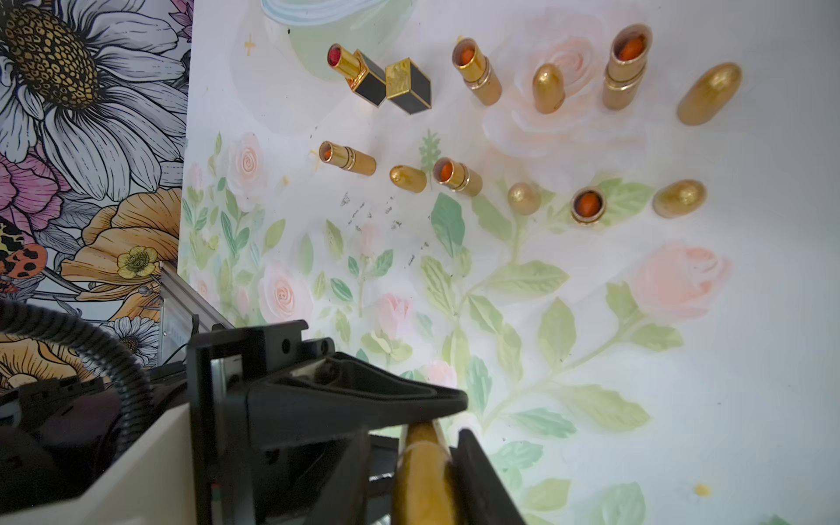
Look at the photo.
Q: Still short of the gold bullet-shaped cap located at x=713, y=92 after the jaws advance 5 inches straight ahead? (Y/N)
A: N
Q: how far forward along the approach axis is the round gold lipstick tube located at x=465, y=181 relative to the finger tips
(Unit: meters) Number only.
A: 0.158
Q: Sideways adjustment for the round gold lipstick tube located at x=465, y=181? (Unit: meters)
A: right: 0.037
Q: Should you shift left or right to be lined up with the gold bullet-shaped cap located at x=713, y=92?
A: right
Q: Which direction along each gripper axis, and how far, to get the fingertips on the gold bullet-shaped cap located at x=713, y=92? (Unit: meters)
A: right: 0.151 / up: 0.099 / forward: 0.110
